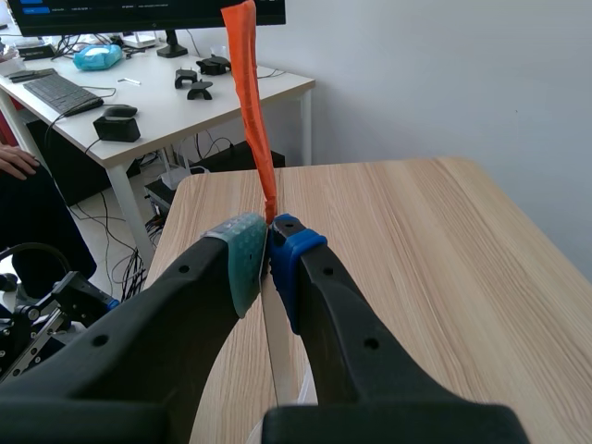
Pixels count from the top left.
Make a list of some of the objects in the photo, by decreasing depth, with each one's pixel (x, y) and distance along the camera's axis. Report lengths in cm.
small black box: [44, 51]; 157.6 cm
blue wipes package: [92, 57]; 135.3 cm
white desk: [145, 81]; 124.0 cm
black game controller: [181, 75]; 116.9 cm
black keyboard: [62, 94]; 111.2 cm
black game controller: [199, 88]; 107.4 cm
black computer mouse: [114, 111]; 92.3 cm
small black box: [112, 129]; 84.4 cm

